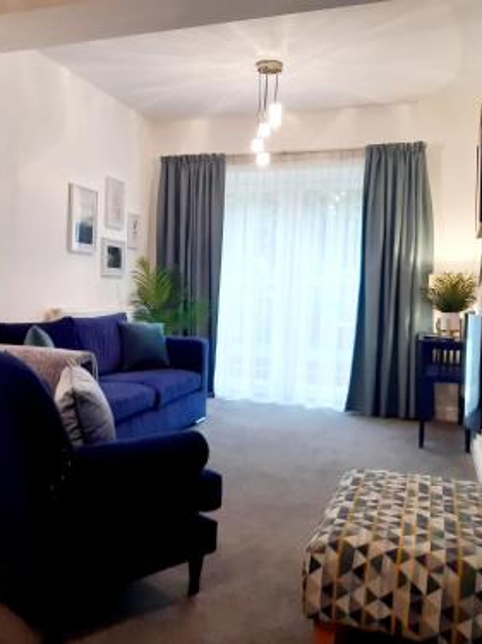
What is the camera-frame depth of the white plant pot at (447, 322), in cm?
485.2
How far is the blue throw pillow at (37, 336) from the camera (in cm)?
356.4
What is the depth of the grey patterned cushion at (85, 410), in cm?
195.9
